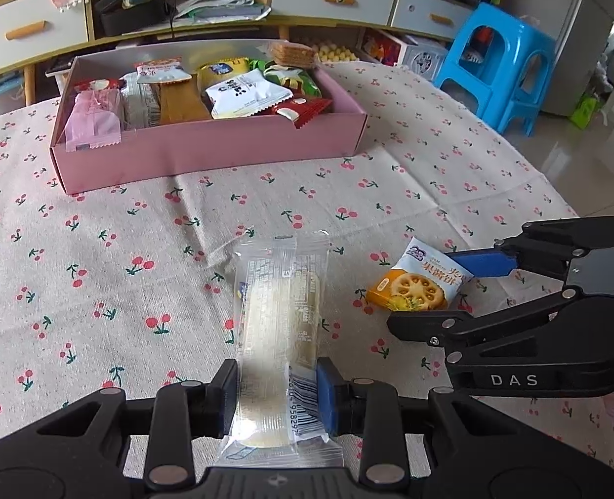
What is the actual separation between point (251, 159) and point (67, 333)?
18.8cm

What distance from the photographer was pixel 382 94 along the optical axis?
1.436 feet

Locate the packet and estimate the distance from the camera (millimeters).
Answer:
[418, 282], 215 millimeters

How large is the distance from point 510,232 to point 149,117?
1.080 feet

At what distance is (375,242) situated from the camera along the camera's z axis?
0.850ft

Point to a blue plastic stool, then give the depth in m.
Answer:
(506,60), 1.033 m

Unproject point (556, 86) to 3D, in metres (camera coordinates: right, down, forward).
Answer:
(1.294, -0.862, 1.428)

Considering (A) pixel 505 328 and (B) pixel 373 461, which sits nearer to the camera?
(B) pixel 373 461

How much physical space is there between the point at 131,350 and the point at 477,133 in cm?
43.1

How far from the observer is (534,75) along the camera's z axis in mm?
1186

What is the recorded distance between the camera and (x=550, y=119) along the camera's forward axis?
5.301 ft

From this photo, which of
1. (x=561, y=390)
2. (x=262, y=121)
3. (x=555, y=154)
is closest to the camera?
(x=561, y=390)

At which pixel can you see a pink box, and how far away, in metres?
(205, 153), 0.263 metres

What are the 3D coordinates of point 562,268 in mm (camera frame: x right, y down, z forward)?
(146, 7, 173)

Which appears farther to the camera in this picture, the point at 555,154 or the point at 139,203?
the point at 555,154

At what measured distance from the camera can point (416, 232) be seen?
27.5cm

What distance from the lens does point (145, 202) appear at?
0.238 m

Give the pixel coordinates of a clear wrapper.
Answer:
(279,311)

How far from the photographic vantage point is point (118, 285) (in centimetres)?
19.5

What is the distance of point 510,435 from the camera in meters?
0.064

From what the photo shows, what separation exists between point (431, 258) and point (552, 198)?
0.241 metres

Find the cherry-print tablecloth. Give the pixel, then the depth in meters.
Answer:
[81, 267], 0.196 meters
